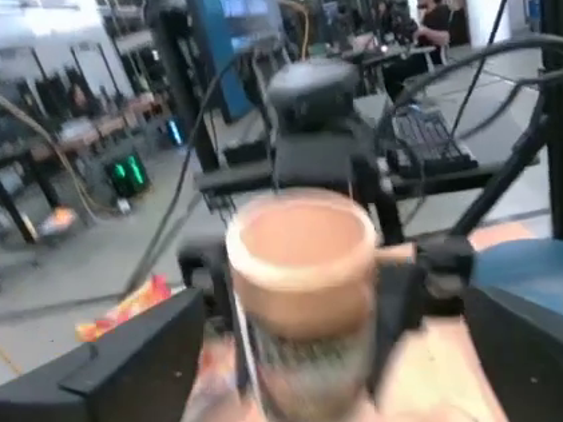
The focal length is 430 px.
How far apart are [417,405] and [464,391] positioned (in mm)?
55

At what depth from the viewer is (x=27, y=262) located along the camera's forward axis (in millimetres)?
4000

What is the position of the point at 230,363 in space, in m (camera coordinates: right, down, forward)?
(-0.067, 0.201, 0.565)

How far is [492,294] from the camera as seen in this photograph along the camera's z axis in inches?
3.71

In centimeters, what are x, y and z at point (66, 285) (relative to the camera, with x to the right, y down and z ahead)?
(-162.6, 56.2, 327.9)

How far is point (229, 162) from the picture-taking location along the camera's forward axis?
110.8cm

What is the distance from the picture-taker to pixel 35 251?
4.155 metres

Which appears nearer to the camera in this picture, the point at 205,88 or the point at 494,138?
the point at 494,138

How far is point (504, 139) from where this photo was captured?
35.64 inches

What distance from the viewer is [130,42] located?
17.332 feet

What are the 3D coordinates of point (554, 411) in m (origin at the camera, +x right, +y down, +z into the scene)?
(0.048, 0.036, 0.074)

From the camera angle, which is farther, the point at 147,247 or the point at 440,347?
the point at 147,247

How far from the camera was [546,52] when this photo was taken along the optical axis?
499 mm

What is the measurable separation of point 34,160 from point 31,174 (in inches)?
5.94

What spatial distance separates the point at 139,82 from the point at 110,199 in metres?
1.628

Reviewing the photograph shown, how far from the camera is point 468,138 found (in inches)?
37.25

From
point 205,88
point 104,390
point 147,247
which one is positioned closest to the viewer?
point 104,390

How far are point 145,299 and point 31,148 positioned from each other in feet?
13.544

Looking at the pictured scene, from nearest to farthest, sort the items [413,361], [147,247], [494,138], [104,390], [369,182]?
[104,390]
[369,182]
[413,361]
[494,138]
[147,247]

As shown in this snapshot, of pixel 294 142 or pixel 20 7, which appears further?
pixel 20 7

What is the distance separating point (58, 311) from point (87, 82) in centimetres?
316.1

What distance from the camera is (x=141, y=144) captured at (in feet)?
17.711

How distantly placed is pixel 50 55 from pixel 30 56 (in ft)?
0.649
